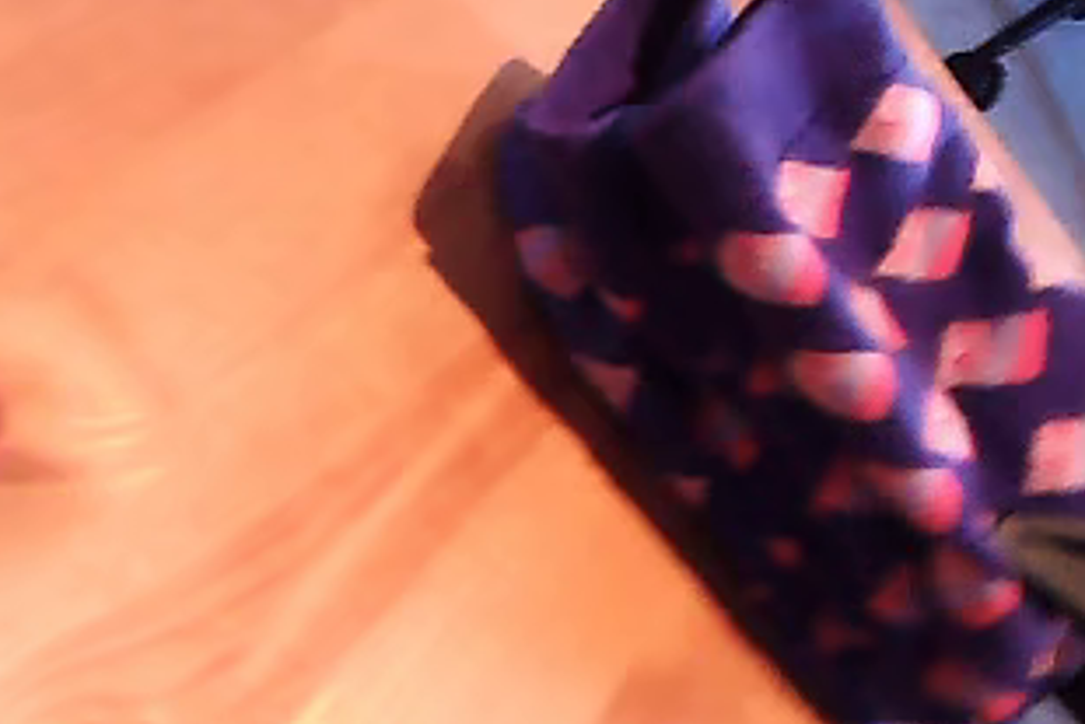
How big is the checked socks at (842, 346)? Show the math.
Actual size ≈ 17.3 cm
Opposite edges: (597, 14), (1076, 661)
Apparent size = √((1076 - 597)² + (661 - 14)²) = 805 px
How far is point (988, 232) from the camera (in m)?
0.326
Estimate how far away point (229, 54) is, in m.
0.317
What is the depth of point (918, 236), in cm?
32.4
